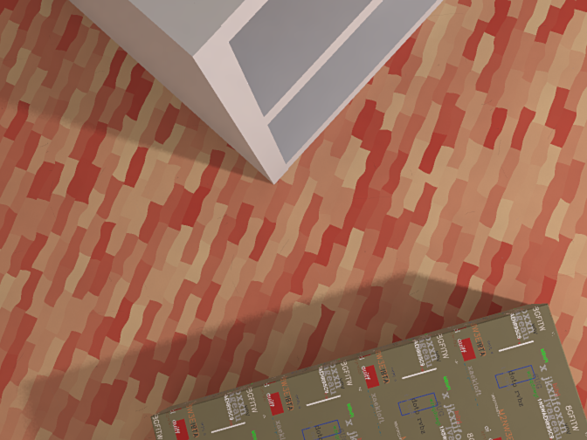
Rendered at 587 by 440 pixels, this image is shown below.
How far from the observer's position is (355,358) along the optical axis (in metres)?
0.49

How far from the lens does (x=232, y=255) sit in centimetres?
56.3

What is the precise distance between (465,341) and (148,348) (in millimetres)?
252

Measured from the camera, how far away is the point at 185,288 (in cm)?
56.3

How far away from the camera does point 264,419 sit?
491 millimetres

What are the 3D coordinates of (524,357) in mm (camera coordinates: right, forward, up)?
(164, 480, -97)

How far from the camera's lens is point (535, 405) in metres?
0.47

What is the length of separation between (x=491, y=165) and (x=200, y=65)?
0.33m

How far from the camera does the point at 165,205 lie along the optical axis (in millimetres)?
574

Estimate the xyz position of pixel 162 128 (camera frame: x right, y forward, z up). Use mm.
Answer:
(-112, 583, 78)

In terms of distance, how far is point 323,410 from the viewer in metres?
0.49

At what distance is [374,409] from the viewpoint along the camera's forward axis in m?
0.48

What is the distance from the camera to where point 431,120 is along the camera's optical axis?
564 millimetres

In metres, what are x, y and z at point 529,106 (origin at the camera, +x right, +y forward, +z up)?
(0.194, 0.558, 0.094)

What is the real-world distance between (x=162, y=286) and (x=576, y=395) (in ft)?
1.07

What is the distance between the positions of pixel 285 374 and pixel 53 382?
0.627ft

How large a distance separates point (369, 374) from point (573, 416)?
0.14 meters

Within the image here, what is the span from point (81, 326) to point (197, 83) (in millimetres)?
292
